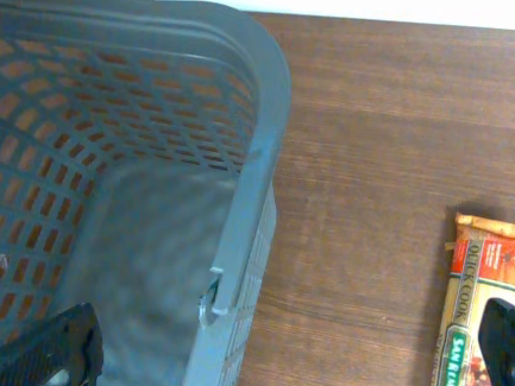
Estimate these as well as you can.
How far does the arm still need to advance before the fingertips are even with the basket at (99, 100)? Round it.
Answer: 0.30 m
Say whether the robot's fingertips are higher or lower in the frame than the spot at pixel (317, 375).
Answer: higher
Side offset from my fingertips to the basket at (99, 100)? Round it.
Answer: 0.19 m left
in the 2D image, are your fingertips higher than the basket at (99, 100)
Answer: no
